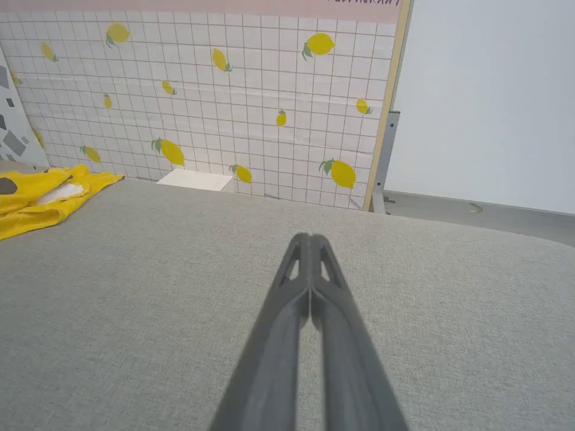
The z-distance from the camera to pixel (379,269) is 33.3 cm.
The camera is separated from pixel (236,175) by 103.1 cm.
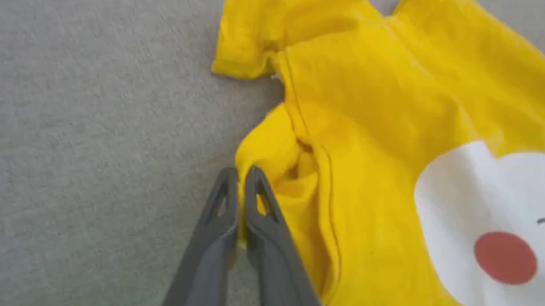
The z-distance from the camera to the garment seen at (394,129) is 14.9 cm.
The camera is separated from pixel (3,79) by 12.6 cm.
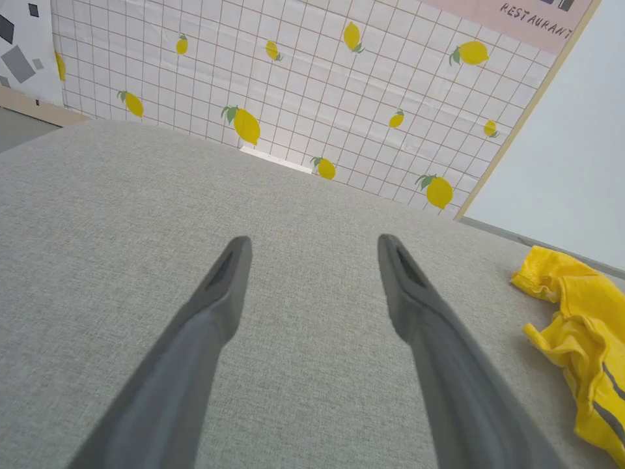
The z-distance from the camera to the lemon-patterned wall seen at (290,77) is 80.4 cm.
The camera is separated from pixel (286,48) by 76.5 cm.
